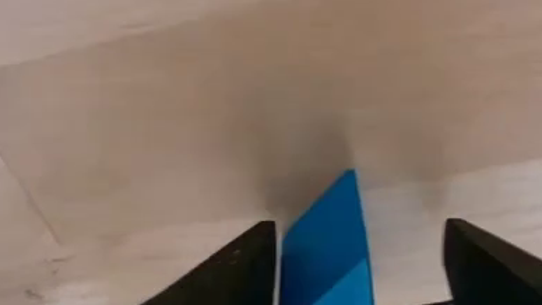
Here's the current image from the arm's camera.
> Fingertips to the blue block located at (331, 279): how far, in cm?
2.1 cm
